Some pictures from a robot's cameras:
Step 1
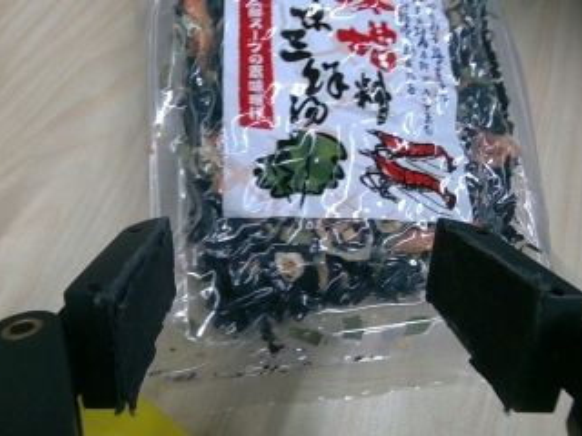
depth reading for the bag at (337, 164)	15 centimeters
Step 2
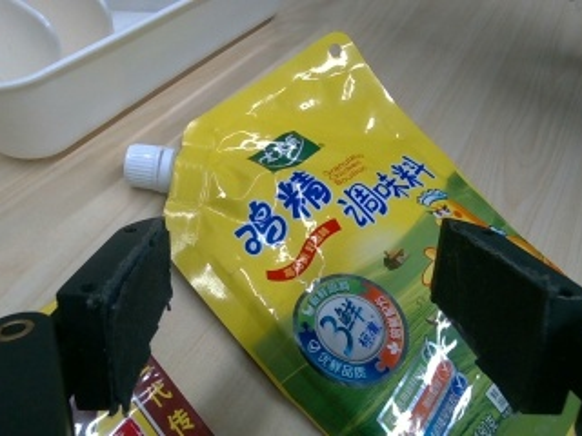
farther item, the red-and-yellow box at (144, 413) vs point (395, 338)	point (395, 338)
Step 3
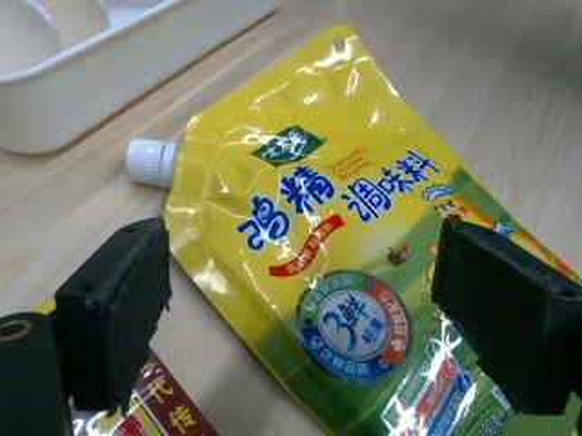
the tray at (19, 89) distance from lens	14 centimeters
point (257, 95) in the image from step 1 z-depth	15 centimeters
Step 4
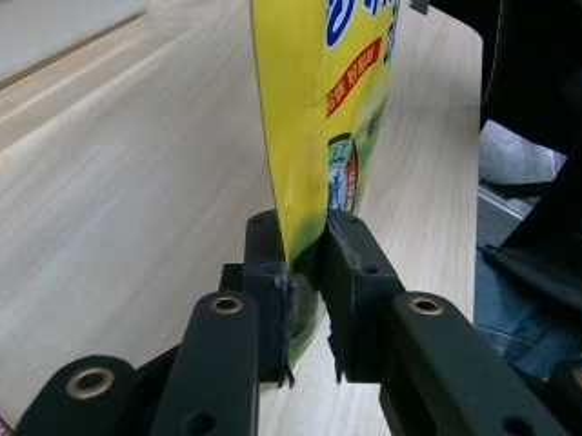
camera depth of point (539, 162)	163 centimeters
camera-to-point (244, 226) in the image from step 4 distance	19 centimeters
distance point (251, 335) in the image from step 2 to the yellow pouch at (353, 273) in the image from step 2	5 centimeters
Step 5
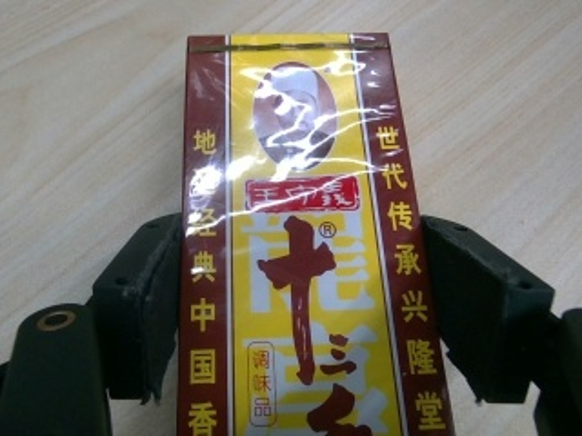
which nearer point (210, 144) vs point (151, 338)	point (151, 338)
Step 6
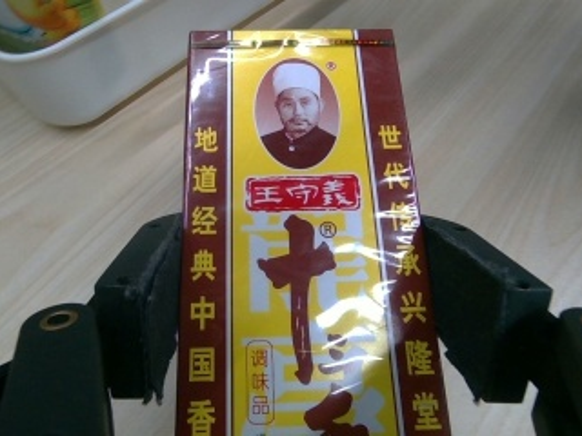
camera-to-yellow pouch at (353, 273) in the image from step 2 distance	16 centimeters
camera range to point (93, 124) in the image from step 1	16 centimeters
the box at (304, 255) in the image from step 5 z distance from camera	8 centimeters
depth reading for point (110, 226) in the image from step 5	12 centimeters
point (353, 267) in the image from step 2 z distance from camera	16 centimeters
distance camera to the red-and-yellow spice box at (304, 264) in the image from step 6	8 centimeters
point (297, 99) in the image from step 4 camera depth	7 centimeters
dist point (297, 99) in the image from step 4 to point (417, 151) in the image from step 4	23 centimeters
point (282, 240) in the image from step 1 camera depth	14 centimeters
